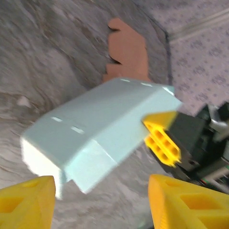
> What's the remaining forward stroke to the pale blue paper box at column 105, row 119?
13.7 cm
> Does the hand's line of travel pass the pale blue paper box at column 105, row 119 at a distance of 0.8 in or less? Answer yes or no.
no
